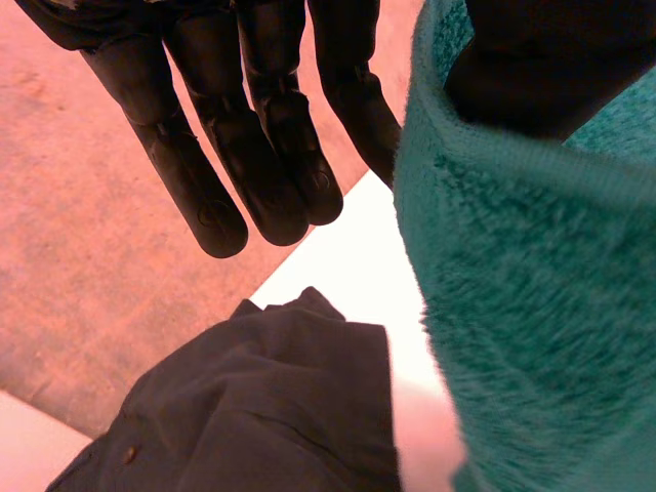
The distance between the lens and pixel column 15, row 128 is 49.9 cm.
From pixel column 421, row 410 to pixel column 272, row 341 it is 13.9 cm.
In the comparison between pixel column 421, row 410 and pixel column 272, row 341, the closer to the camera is pixel column 421, row 410.
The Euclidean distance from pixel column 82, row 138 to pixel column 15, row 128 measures 7.1 cm.
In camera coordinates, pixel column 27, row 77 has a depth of 49.6 cm.
